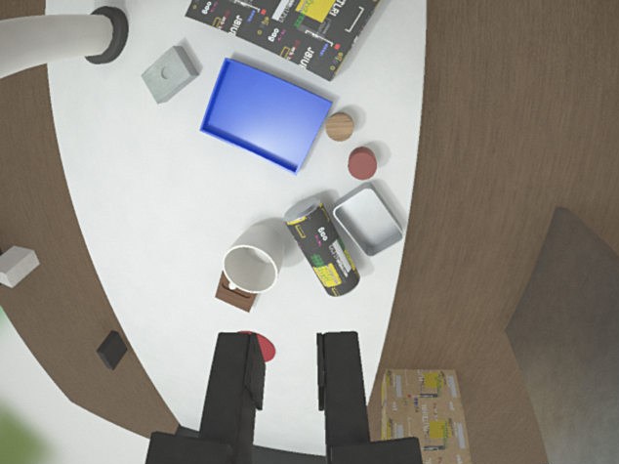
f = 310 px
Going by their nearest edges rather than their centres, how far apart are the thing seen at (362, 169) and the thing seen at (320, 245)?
2 inches.

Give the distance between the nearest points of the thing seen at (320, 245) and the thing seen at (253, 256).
1 inch.

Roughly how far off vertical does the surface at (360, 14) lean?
89 deg.

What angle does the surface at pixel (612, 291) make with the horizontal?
90 deg.

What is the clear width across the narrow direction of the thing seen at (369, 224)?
2 inches.

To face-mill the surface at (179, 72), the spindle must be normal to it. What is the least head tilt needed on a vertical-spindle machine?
0 deg.

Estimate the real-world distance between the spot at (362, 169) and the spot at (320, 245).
4 inches.

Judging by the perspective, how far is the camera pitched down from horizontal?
60 deg.

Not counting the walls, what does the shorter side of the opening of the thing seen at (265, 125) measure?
4 inches.

